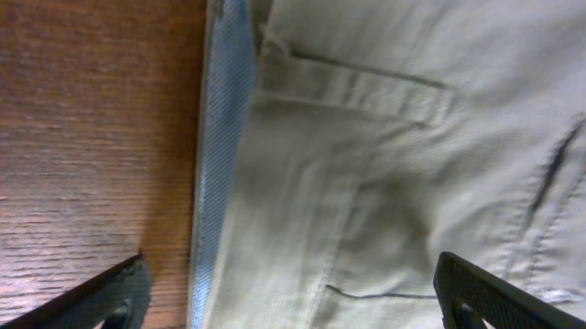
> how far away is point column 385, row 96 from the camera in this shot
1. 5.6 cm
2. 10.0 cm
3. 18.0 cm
2
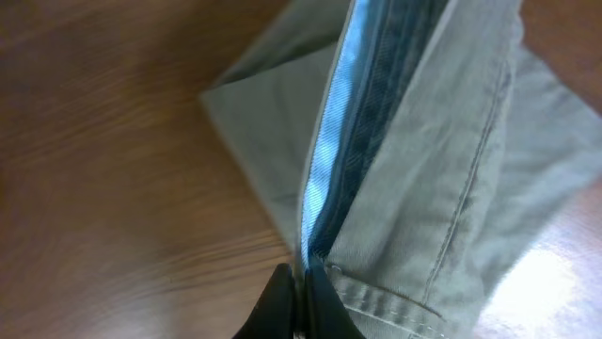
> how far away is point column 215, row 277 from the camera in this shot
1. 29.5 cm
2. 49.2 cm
1
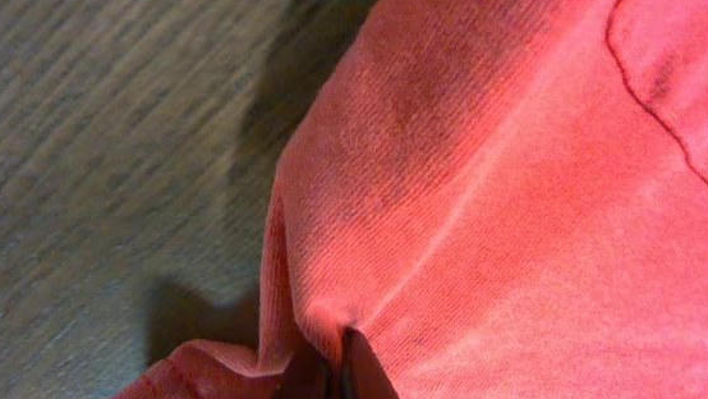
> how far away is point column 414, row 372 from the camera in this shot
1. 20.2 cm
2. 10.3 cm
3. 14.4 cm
2
